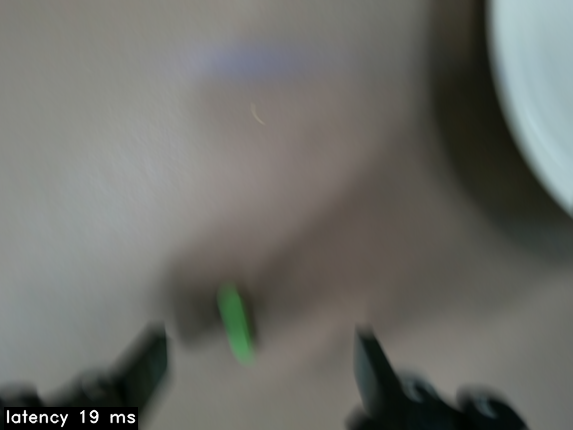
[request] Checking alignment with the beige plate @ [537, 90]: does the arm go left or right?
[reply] For alignment with the beige plate @ [537, 90], the direction of travel is right.
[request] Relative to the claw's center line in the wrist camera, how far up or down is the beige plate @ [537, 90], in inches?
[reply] In the gripper frame, the vertical correction needed to align with the beige plate @ [537, 90] is 4.3in up.
